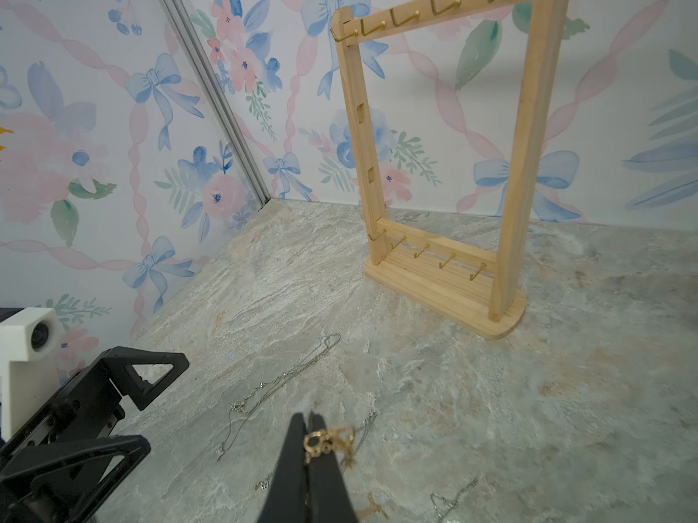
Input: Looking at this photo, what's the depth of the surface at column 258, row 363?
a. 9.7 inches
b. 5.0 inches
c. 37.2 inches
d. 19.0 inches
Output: d.
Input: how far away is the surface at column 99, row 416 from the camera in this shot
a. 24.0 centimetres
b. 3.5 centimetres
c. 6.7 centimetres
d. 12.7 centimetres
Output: a.
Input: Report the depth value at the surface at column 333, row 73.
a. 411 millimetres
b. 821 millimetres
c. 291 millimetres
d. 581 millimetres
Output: d.
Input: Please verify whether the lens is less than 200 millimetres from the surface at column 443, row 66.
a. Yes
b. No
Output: b.
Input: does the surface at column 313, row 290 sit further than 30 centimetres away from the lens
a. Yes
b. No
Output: a.
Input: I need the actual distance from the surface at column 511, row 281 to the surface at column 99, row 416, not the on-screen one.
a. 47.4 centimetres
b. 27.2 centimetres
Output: a.
